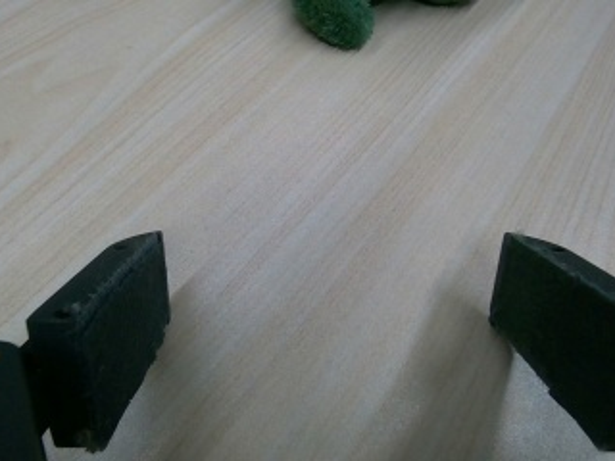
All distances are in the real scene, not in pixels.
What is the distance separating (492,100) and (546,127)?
1.9 centimetres

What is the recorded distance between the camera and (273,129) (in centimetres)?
13.2

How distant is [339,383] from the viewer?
97 millimetres

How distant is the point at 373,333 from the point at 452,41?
0.114 metres

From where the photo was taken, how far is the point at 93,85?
5.48 inches

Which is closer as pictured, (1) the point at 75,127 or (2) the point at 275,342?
(2) the point at 275,342

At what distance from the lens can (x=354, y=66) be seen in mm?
146

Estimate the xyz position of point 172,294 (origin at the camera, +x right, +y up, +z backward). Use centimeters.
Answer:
(-3.5, -1.7, -10.6)

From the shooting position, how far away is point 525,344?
0.271 feet

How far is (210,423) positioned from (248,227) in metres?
0.050

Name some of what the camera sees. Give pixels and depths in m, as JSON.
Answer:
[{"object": "garment", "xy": [333, 20], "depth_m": 0.144}]

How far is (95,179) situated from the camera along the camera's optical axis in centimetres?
12.1

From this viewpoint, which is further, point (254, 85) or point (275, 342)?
point (254, 85)

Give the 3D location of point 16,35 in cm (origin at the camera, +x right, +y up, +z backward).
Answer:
(-10.8, 7.2, -15.0)

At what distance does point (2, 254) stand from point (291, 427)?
89 mm

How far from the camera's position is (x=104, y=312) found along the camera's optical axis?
0.206 ft

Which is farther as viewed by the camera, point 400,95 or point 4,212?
point 400,95

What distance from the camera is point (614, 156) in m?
0.131
